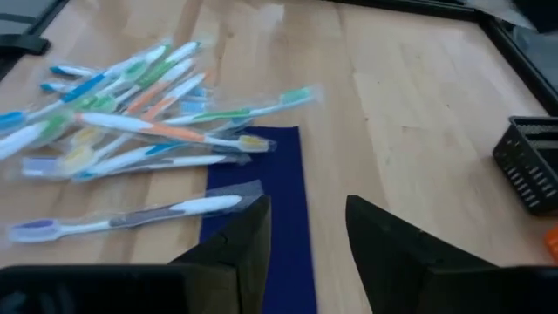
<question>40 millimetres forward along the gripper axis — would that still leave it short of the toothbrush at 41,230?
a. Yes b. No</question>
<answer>a</answer>
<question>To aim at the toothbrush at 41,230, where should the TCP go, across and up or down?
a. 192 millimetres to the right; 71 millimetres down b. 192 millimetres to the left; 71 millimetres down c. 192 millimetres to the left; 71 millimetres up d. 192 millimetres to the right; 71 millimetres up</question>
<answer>b</answer>
